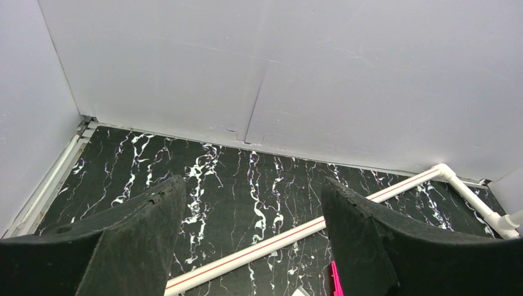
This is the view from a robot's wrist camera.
To line the gripper up with the pipe near (216,268), it needs to move 7 cm left.
For the fingertips to be even with the pipe near (216,268), the arm must advance 5 cm.
